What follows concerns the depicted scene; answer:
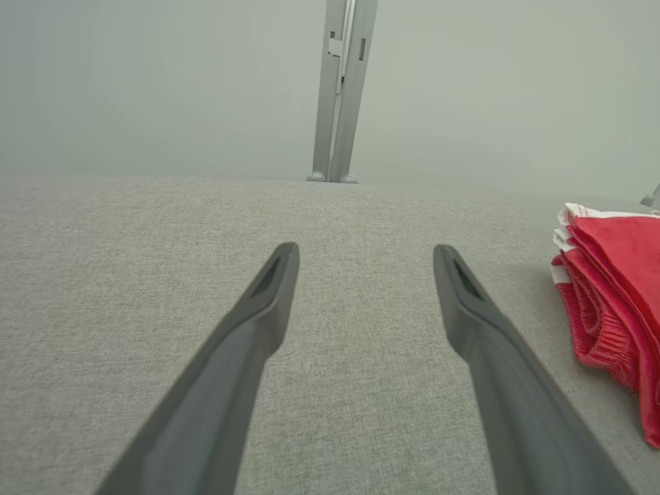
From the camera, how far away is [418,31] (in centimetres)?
56.2

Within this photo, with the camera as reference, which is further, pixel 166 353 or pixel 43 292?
pixel 43 292

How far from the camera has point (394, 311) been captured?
0.755ft

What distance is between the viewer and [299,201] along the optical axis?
1.135 ft

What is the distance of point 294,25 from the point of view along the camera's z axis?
0.543m

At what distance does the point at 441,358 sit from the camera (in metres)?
0.203

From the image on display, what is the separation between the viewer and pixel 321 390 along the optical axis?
0.182 metres

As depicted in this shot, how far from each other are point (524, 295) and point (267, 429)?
215 mm

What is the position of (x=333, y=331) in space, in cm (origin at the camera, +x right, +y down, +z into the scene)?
(0.2, 5.2, 21.2)

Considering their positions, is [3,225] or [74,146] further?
[74,146]

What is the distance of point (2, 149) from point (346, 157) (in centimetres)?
61.7

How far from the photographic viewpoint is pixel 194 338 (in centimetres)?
19.9

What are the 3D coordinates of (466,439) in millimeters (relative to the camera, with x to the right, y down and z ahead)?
(70, 99, 168)

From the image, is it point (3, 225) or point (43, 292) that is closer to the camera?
point (43, 292)

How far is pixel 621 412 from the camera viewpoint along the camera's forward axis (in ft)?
0.617

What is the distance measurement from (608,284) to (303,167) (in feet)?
1.897

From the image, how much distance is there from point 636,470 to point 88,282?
1.116 feet

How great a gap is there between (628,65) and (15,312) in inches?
40.45

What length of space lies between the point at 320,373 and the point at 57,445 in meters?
0.121

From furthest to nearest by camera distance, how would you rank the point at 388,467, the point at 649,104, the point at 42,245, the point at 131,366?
1. the point at 649,104
2. the point at 42,245
3. the point at 131,366
4. the point at 388,467

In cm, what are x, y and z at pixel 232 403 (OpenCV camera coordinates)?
(-1.8, 2.9, 6.5)

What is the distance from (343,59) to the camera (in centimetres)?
58.3

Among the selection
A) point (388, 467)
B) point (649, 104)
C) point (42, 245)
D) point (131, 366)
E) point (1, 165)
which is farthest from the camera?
point (649, 104)
